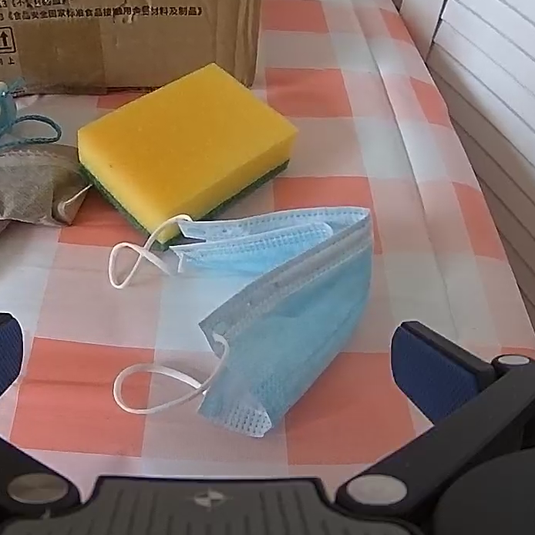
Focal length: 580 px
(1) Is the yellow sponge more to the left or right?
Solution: left
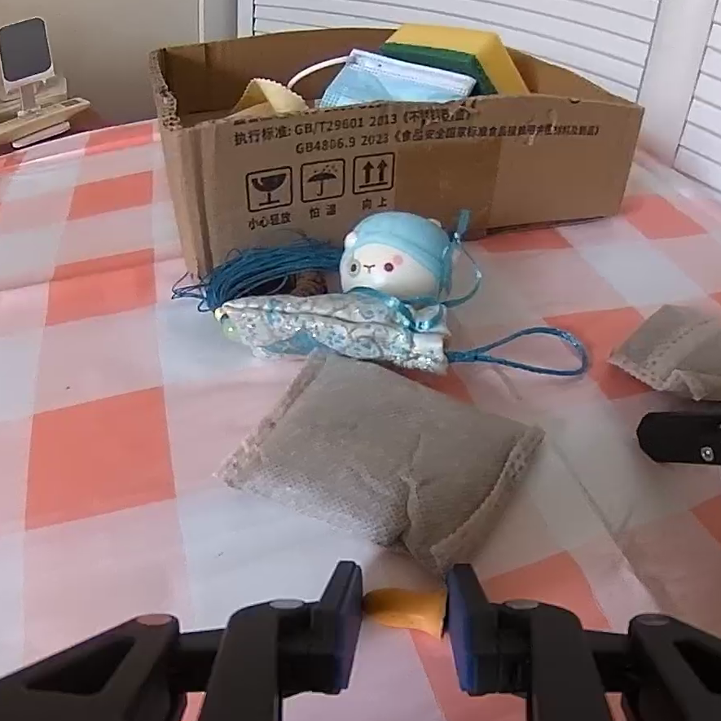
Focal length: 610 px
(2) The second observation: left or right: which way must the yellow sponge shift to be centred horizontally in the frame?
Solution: left
